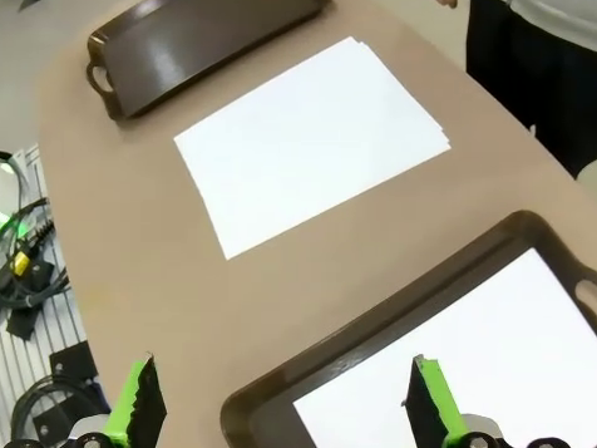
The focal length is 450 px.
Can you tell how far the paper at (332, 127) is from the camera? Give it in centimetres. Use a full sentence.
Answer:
The paper at (332, 127) appears at a camera distance of 55.9 cm.
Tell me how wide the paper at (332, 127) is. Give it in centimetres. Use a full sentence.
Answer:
The real-world width of the paper at (332, 127) is close to 29.6 cm.
